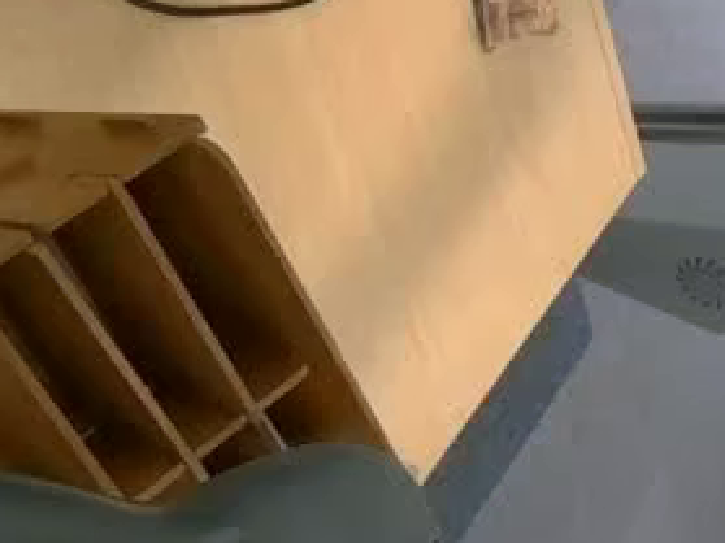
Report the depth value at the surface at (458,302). Approximately 21.9 inches
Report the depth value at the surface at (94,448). Approximately 12.5 inches
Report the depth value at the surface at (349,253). Approximately 19.3 inches
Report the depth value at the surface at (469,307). Approximately 22.2 inches
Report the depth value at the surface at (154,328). Approximately 12.1 inches
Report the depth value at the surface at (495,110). Approximately 22.3 inches
